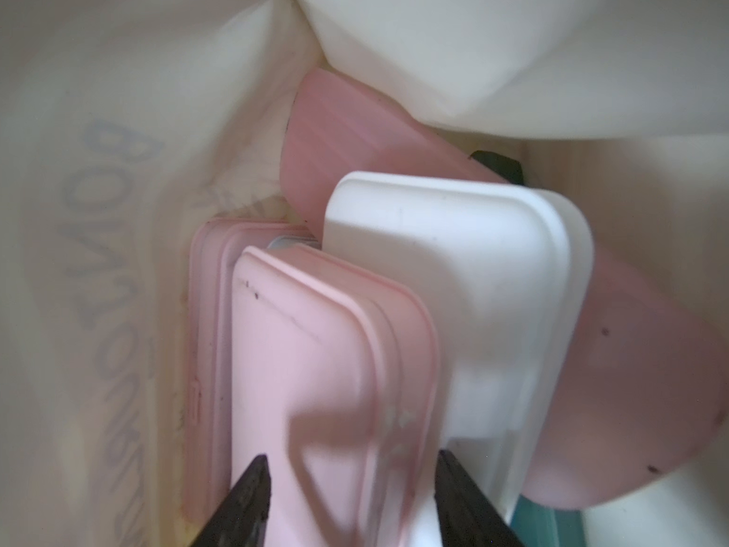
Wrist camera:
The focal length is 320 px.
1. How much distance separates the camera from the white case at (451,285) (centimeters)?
8.8 cm.
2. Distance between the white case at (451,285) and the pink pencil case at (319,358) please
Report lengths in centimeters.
4.0 cm.
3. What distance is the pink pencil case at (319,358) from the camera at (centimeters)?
8.3 cm.
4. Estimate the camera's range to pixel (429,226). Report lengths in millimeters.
91 mm.
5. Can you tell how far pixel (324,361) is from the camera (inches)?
3.2 in.
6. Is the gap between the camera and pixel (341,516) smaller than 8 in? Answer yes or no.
Yes.
